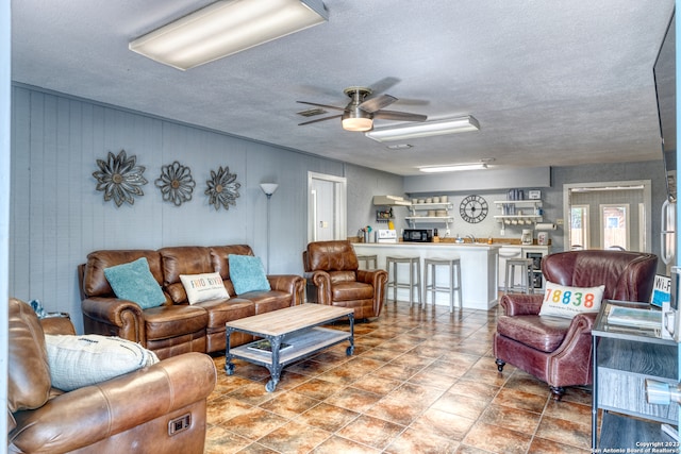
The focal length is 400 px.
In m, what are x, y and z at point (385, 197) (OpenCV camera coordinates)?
(0.92, -0.61, 8.12)

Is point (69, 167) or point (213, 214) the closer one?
point (69, 167)

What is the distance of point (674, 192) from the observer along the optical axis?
6.77 feet

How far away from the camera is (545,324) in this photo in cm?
299

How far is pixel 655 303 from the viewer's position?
264cm

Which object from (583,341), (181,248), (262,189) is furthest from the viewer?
(262,189)

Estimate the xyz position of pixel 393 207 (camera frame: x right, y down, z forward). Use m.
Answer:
(1.21, -0.44, 9.16)

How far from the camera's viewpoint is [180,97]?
363cm

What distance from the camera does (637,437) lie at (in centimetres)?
172

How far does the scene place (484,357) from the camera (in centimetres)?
378

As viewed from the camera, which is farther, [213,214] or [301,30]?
[213,214]

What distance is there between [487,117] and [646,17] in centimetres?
205

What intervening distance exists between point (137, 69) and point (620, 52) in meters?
3.39

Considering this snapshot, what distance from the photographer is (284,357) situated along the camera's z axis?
3141mm

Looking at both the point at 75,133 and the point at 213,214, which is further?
the point at 213,214

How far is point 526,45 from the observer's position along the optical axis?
2531 mm

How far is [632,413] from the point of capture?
1.75m

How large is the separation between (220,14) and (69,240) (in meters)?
2.70

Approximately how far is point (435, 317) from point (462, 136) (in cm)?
243

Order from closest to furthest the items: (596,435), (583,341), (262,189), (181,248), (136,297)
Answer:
(596,435), (583,341), (136,297), (181,248), (262,189)

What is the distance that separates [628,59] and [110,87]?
398 cm

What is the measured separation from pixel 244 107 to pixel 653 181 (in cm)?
720

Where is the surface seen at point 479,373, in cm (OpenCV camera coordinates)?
(117, 124, 336)
